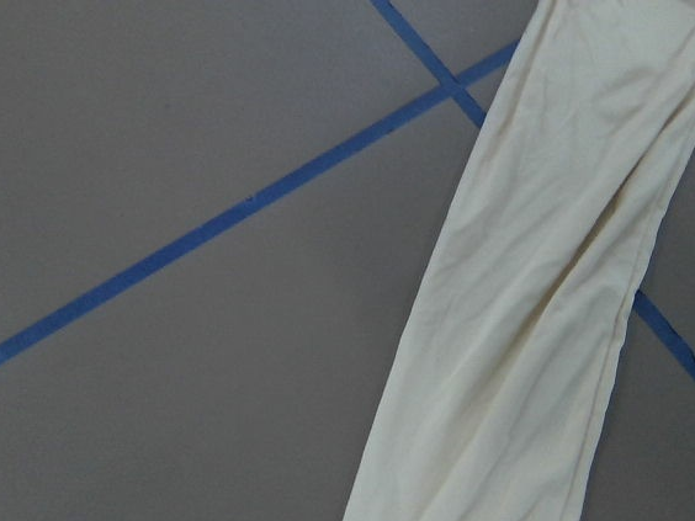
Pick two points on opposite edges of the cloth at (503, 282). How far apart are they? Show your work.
Real span ≈ 10.3 cm
Endpoints: (432, 257), (625, 325)
Span in the image = √((625 − 432)² + (325 − 257)²) = 205 px
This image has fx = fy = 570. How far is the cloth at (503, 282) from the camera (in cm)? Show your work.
Distance = focal length × real span ÷ span in the image = 570 × 10.3 ÷ 205 = 28.6 cm
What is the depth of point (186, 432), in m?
0.275
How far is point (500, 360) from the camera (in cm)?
28.3
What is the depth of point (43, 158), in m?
0.314
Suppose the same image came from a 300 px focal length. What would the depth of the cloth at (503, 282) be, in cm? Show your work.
Distance = focal length × real span ÷ span in the image = 300 × 10.3 ÷ 205 = 15.1 cm
